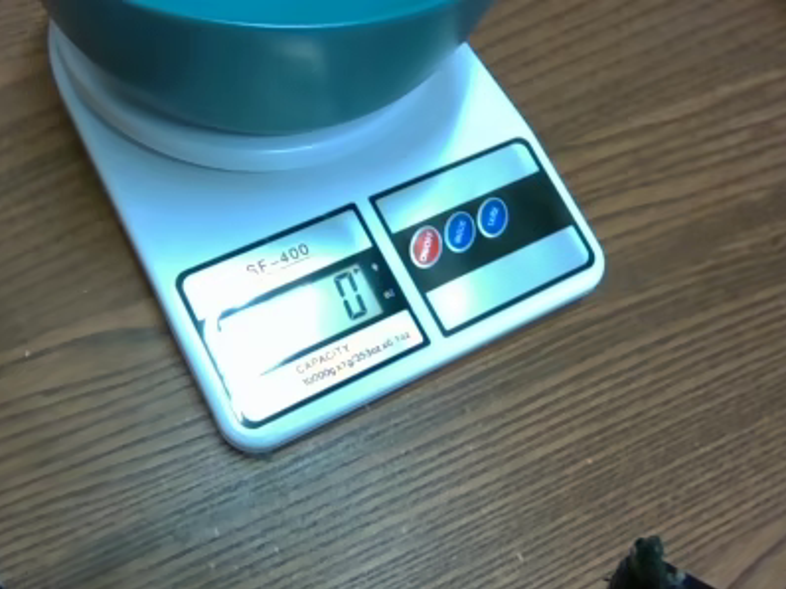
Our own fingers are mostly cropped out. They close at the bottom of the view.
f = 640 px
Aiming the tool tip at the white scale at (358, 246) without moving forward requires 1.5 cm to the right and 1.0 cm up.
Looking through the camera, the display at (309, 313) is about 20.9 cm away.
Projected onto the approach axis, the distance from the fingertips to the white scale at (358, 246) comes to 14.1 cm.
